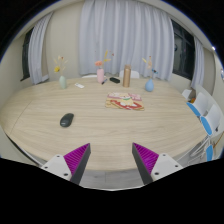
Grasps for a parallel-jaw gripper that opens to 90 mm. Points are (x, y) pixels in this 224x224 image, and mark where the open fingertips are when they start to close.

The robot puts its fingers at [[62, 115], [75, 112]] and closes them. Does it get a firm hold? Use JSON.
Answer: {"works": false, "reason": "slips"}

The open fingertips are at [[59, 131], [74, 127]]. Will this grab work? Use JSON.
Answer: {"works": false, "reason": "misses"}

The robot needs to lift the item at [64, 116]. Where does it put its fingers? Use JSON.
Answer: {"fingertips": [[59, 126], [73, 122]]}

